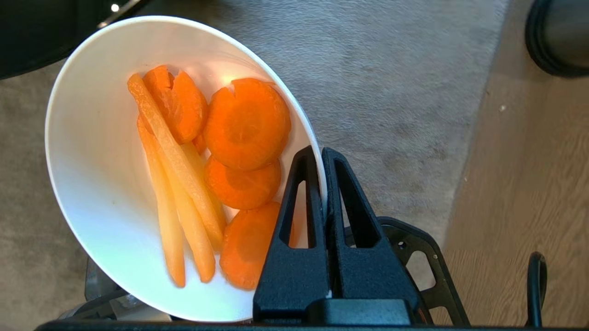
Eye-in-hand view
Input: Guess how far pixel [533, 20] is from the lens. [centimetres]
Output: 63.9 centimetres
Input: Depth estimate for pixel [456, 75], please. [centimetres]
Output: 68.0 centimetres
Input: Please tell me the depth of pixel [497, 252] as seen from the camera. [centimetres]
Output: 78.7 centimetres
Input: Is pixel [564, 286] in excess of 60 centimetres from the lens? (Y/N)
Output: Y
